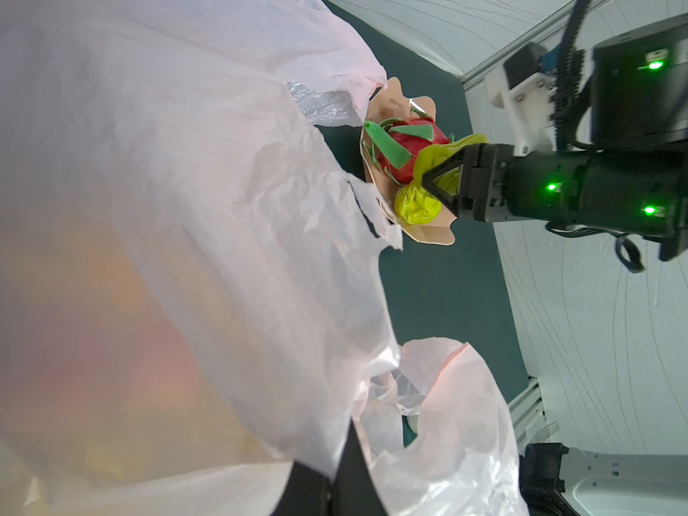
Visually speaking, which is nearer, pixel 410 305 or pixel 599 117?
pixel 599 117

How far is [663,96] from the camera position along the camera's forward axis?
0.17 m

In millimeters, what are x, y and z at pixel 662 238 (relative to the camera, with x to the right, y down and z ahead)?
(199, -12, 192)

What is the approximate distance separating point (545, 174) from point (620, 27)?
61.7cm

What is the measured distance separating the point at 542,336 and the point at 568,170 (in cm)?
59.7

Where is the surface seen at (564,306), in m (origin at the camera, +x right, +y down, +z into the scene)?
(0.480, 0.099, 0.663)

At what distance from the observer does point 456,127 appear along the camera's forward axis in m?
0.69

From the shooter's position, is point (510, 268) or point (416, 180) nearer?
point (416, 180)

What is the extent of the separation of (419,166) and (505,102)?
0.368 feet

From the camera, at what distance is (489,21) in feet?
2.01

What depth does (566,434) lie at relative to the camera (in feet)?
2.22

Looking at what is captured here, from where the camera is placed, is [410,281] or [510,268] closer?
[410,281]

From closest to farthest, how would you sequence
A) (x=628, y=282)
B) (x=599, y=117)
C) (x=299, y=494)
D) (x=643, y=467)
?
(x=299, y=494)
(x=599, y=117)
(x=643, y=467)
(x=628, y=282)

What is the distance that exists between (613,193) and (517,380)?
58.2cm

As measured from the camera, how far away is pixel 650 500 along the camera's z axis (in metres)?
0.34

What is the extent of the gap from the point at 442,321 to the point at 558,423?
0.43 meters

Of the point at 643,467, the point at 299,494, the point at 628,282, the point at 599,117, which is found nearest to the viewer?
the point at 299,494

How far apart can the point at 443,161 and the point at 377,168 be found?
0.10m

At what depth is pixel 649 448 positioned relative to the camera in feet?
1.93

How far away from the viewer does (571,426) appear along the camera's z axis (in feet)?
2.19

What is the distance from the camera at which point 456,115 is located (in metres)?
0.70

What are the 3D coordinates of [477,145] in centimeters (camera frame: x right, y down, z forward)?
(12.8, -10.3, 28.6)

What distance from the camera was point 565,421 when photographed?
67.5 cm
